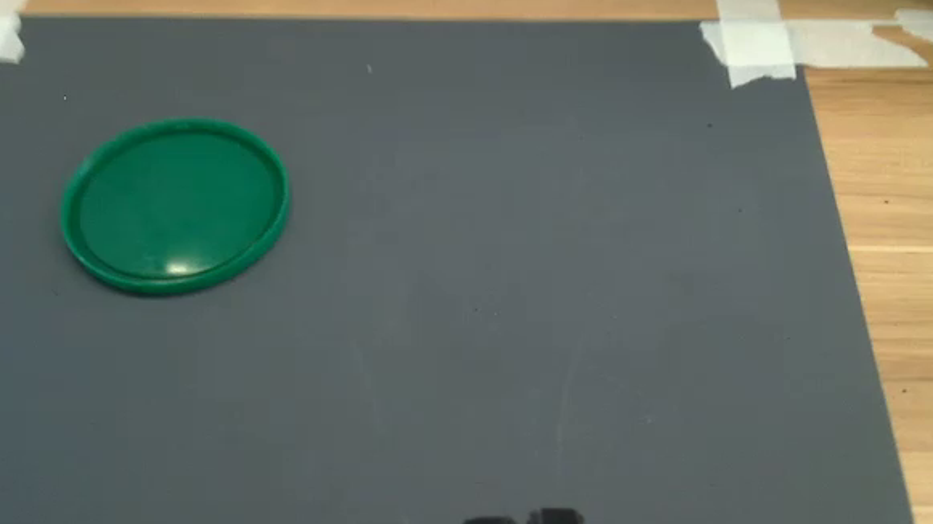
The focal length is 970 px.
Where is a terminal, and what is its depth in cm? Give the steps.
Position in the image: (177, 206)
Edge pixels: (61, 207), (289, 207)
Span in pixels = 289 - 61 = 228 px
Physical span ≈ 8.8 cm
Distance from the camera = focal length × physical span / span in pixels = 970 × 8.8 / 228 = 37.4 cm
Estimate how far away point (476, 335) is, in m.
0.361
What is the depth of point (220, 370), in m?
0.352
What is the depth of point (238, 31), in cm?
45.2
